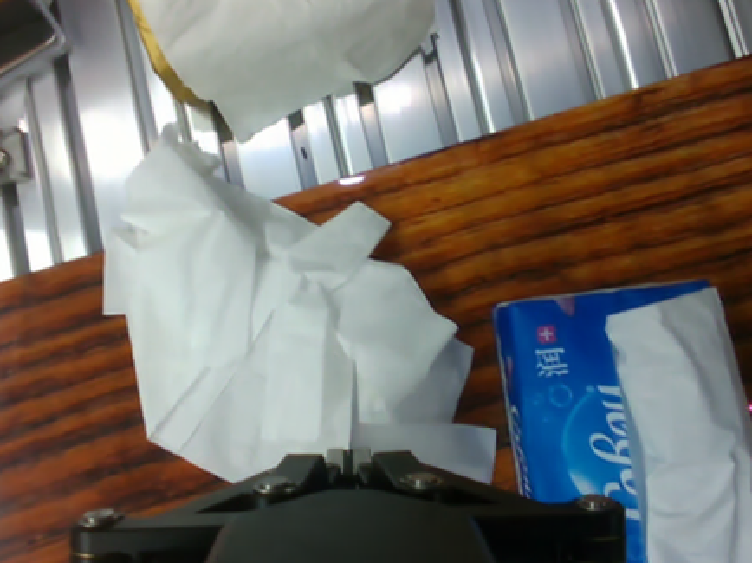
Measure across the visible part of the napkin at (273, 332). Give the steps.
Real size ≈ 19.4 cm
Edges: (106, 264), (454, 407)
Apparent size = √((454 - 106)² + (407 - 264)²) = 376 px
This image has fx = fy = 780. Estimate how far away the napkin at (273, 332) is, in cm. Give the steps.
Depth = focal length × real size / apparent size = 780 × 19.4 / 376 = 40.2 cm
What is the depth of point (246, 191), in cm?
41.9
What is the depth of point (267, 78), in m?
0.397
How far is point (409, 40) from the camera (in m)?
0.412
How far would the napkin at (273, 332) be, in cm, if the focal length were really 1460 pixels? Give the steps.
Depth = focal length × real size / apparent size = 1460 × 19.4 / 376 = 75.3 cm
